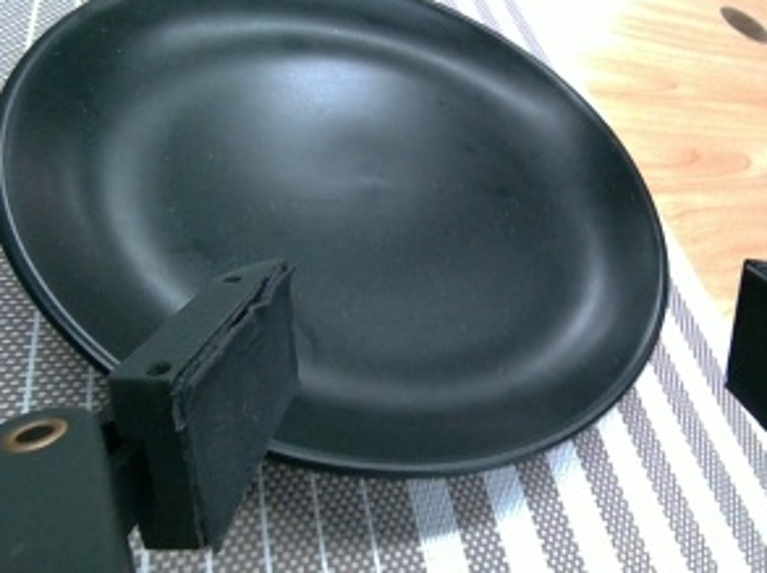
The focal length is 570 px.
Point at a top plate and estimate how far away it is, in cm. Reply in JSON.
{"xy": [257, 113], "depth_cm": 20.6}
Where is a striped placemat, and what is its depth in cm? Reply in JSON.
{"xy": [658, 495], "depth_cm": 18.0}
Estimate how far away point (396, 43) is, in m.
0.249
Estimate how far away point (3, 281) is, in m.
0.149
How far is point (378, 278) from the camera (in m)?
0.184
